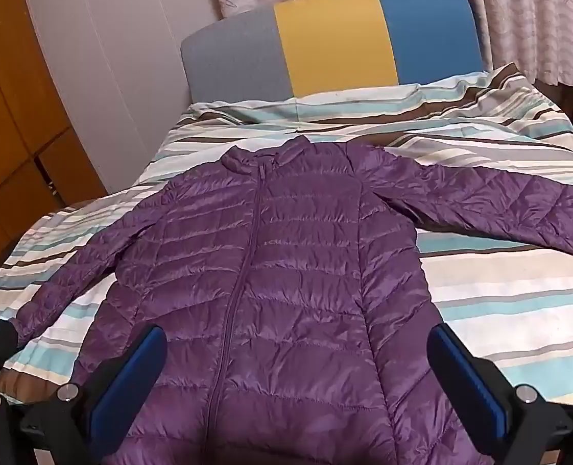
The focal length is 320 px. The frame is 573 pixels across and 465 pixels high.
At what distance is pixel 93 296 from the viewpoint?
1.463 ft

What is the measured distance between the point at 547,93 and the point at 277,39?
1.290 metres

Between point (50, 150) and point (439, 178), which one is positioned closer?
point (439, 178)

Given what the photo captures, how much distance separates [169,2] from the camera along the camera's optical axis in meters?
1.085

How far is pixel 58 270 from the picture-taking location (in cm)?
52.0

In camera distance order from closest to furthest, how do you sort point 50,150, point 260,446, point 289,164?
point 260,446 → point 289,164 → point 50,150

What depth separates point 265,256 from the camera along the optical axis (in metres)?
0.407

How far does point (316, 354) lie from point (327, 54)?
1.024 meters

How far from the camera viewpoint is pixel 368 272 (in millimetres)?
351

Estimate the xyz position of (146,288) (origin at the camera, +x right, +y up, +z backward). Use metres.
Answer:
(-0.192, -0.076, -0.398)

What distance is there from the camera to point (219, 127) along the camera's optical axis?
3.165 ft

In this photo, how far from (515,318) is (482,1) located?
1.266 meters

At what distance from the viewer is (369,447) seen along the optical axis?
19.8 centimetres

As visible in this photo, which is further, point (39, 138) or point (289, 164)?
point (39, 138)

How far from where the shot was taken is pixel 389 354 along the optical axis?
0.265m

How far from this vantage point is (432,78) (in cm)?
97.5

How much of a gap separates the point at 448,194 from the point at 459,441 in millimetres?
340

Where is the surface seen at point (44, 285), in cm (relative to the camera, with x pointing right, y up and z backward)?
(-49.4, -10.4, -49.4)

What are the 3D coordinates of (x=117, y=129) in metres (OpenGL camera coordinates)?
(-0.958, 0.584, -1.528)

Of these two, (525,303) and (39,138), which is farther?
(39,138)

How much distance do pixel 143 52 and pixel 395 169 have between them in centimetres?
140.0

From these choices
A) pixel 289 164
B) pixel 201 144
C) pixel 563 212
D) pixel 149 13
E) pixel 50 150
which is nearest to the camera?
pixel 563 212

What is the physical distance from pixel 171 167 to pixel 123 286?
0.454 metres
